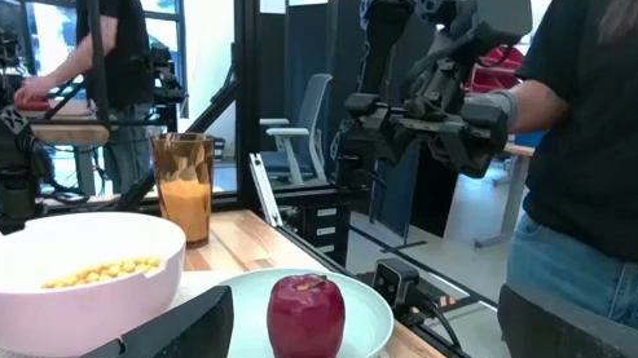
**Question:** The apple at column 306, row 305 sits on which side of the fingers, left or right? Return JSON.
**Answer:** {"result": "left"}

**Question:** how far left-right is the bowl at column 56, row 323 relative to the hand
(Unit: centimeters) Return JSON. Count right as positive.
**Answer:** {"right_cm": -21.5}

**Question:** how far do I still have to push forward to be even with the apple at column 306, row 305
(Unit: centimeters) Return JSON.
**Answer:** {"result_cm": 19.0}

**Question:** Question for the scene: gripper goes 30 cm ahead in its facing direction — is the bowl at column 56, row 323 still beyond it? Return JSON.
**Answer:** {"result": false}

